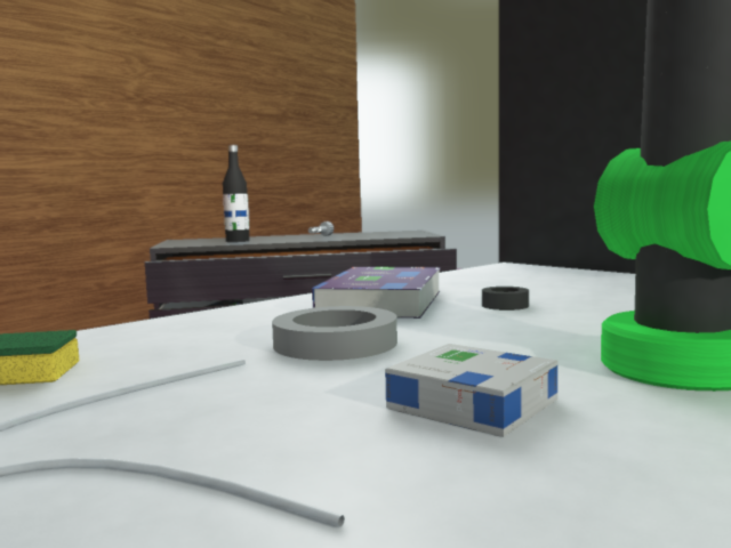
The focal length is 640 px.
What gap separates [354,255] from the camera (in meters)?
1.755

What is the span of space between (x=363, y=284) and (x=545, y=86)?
0.533m

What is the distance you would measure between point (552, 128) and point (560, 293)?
13.75 inches

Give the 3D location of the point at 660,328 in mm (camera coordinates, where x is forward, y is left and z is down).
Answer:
(449, -209, 38)

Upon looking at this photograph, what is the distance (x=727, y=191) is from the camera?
15.89 inches

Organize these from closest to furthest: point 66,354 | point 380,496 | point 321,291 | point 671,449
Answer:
point 380,496, point 671,449, point 66,354, point 321,291

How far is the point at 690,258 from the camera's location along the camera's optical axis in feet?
1.418

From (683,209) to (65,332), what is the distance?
0.477 meters

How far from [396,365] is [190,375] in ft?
0.568

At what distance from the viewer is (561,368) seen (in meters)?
0.484

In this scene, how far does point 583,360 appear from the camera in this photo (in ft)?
1.654

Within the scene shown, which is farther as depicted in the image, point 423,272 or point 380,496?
point 423,272

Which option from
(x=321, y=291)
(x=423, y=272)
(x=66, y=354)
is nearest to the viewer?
(x=66, y=354)

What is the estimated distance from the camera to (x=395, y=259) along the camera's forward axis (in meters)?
1.773

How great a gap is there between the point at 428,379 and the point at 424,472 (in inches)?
2.97

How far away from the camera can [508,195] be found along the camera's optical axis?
3.629 ft

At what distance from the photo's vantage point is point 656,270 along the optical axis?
447 millimetres

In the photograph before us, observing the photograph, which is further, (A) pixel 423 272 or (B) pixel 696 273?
(A) pixel 423 272

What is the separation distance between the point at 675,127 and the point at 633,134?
0.543 m

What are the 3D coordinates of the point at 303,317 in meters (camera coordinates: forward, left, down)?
(0.599, 0.059, 0.041)

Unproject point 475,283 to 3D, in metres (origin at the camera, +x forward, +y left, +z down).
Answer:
(0.903, -0.157, 0.014)

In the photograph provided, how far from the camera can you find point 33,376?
0.482 meters

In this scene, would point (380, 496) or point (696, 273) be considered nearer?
point (380, 496)
